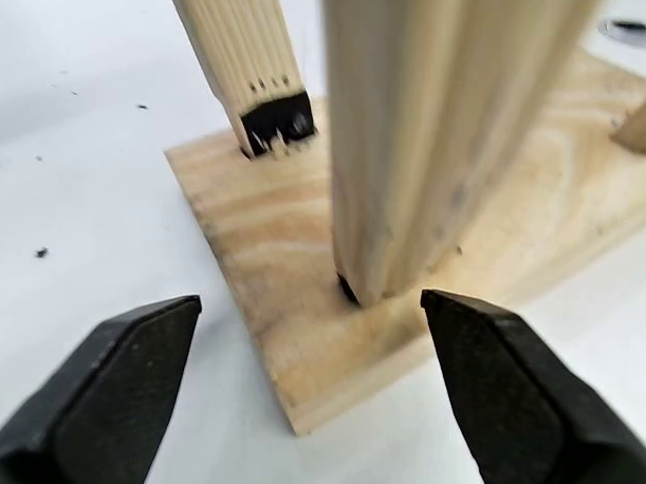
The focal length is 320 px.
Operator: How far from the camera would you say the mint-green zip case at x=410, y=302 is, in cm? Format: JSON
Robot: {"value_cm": null}
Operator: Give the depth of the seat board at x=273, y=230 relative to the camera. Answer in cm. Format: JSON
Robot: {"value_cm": 12.4}
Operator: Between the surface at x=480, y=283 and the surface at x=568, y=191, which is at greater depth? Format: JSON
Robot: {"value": "surface at x=568, y=191"}
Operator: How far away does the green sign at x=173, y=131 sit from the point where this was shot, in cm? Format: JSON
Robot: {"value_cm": null}
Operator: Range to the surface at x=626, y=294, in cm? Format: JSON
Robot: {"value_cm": 12.1}
